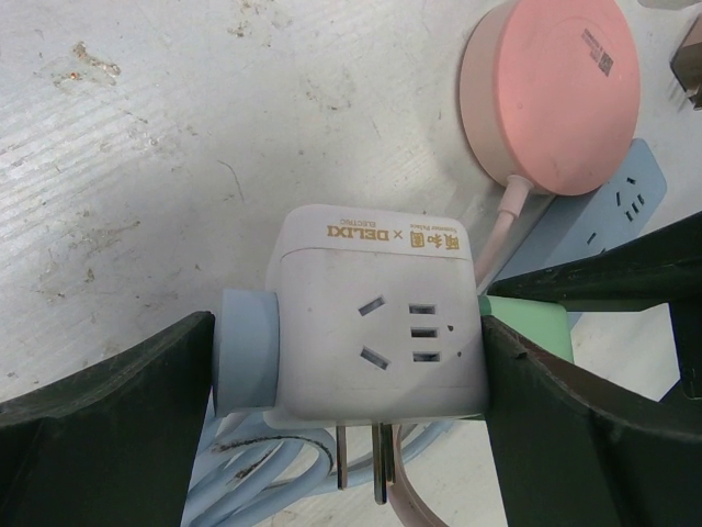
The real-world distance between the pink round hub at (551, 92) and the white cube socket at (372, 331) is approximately 160 mm.
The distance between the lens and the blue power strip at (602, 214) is 252 mm.
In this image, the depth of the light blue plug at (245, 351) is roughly 119 mm.
